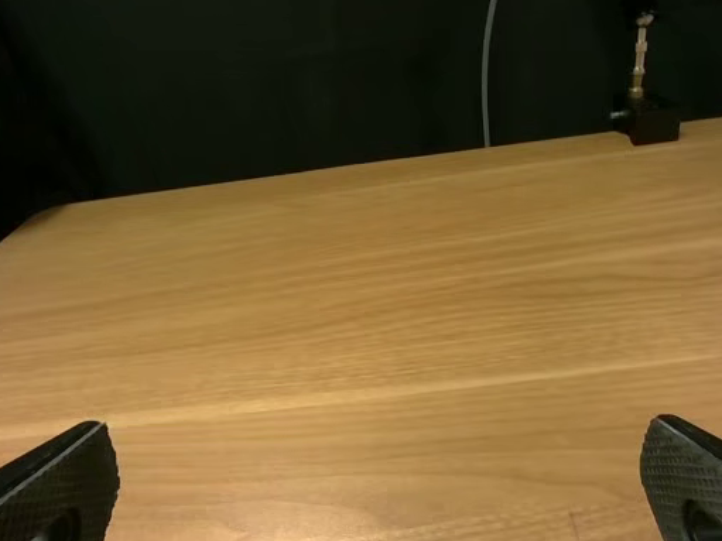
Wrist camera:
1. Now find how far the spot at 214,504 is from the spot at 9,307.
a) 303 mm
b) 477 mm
a
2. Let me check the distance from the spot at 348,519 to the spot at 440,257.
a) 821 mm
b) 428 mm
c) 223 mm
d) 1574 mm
c
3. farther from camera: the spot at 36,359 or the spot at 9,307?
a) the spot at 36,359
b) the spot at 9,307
b
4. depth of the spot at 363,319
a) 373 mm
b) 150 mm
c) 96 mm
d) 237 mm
a
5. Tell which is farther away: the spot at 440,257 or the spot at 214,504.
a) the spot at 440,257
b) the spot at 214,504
a
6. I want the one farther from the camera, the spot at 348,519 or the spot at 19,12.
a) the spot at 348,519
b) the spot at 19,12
b
